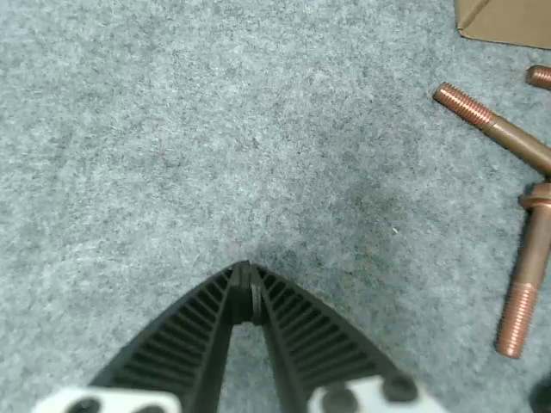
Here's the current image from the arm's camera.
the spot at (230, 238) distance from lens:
15.4cm
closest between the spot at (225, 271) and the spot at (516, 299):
the spot at (225, 271)
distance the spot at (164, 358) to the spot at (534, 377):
15.2cm
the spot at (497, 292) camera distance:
16.4cm
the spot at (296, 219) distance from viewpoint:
16.0cm
